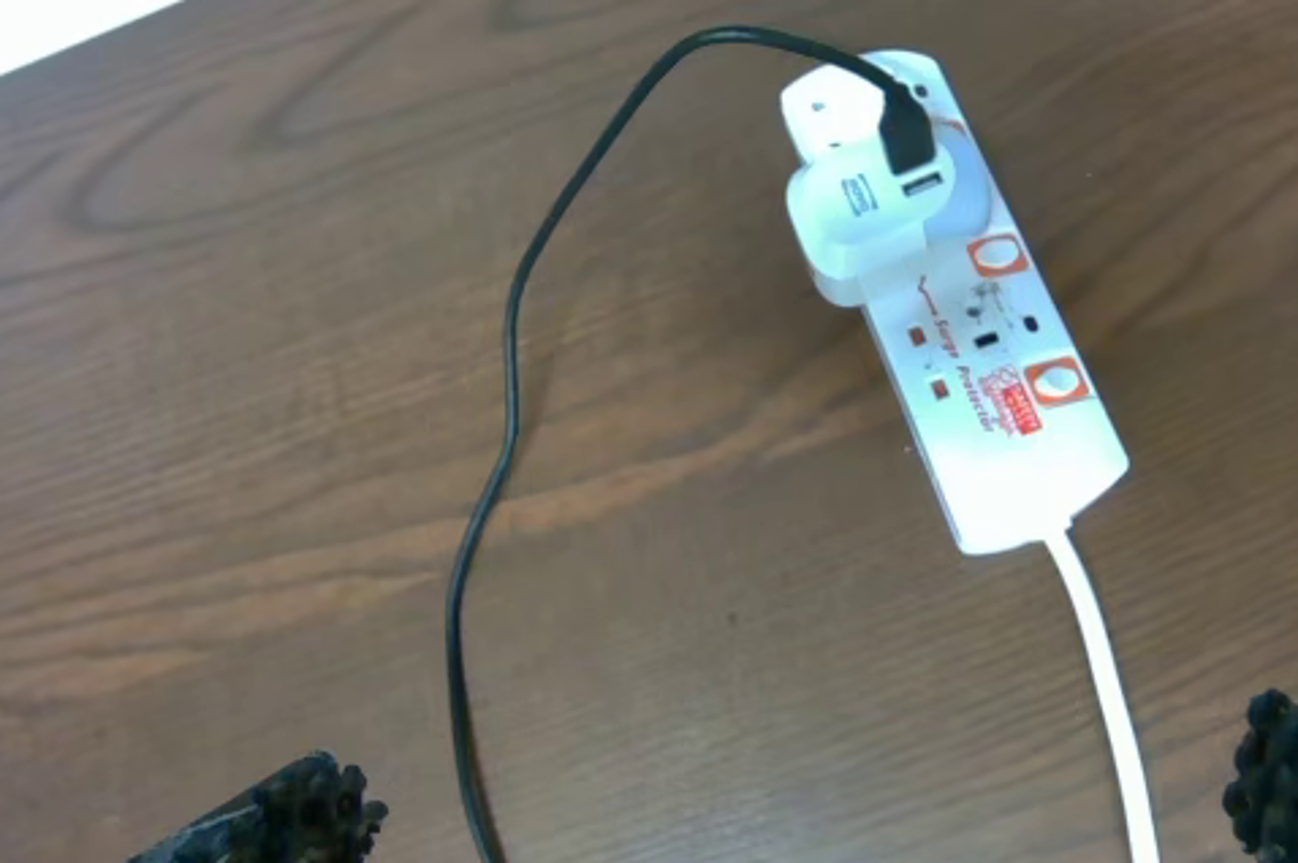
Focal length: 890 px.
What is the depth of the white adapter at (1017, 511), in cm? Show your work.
Actual size ≈ 6.5 cm
Edges: (958, 541), (1126, 459)
Size in the image = √((1126 - 958)² + (541 - 459)²) = 187 px
Depth = focal length × actual size / size in the image = 890 × 6.5 / 187 = 30.9 cm
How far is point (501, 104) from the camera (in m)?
0.413
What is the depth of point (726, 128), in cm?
38.9
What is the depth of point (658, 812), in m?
0.322
